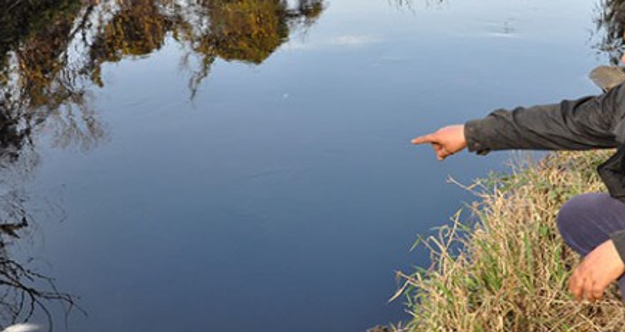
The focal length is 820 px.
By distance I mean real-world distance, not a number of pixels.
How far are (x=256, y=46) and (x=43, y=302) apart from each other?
6.61m

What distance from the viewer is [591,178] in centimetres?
524

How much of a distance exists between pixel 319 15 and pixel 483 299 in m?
9.66

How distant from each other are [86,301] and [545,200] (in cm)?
310

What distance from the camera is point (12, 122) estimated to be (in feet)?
28.6

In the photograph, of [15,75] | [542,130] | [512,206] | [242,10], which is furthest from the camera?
[242,10]

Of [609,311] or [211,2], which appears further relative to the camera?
[211,2]

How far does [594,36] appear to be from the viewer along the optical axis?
11.3 metres

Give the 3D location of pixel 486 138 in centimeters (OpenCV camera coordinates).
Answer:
(72, -11, 339)

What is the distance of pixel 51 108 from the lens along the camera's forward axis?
927 centimetres

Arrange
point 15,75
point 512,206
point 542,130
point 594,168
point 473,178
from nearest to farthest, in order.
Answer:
1. point 542,130
2. point 512,206
3. point 594,168
4. point 473,178
5. point 15,75

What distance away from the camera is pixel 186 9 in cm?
1395

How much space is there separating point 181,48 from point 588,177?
7.30 metres

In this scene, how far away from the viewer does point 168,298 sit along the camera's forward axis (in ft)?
18.3

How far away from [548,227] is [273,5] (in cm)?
1028

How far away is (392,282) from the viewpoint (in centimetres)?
559

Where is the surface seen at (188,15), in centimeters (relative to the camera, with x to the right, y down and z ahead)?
(-200, -245, 1355)

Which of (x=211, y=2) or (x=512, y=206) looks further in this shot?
(x=211, y=2)

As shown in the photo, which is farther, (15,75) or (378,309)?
(15,75)

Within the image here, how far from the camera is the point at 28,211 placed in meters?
6.80

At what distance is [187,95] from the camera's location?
9573mm

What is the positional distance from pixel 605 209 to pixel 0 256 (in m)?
4.49

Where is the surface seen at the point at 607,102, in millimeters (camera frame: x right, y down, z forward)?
(1150, -247, 3164)
